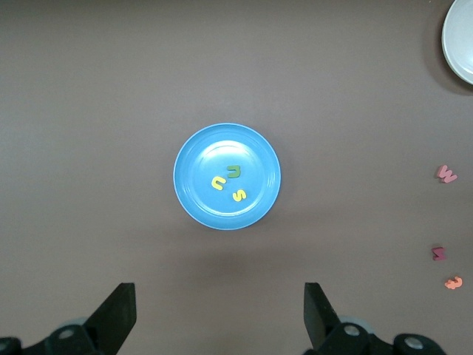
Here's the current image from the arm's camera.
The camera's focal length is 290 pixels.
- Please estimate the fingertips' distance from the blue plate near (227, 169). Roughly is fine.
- approximately 39 cm
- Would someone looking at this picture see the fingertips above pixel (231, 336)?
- yes
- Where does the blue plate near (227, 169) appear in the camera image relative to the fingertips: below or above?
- above
